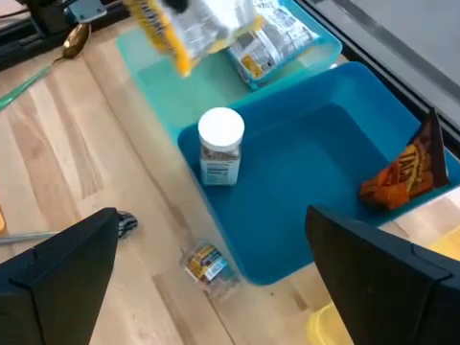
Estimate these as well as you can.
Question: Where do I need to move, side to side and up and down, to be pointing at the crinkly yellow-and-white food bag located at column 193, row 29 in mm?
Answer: 8 to the left and 76 up

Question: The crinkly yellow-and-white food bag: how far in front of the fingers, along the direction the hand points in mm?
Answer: 205

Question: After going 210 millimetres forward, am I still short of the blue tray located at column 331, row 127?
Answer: yes

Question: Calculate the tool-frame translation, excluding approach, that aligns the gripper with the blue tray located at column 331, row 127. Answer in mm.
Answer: 180 to the right and 38 down

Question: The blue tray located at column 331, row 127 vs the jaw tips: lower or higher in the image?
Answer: higher

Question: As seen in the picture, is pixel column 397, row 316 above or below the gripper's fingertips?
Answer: below

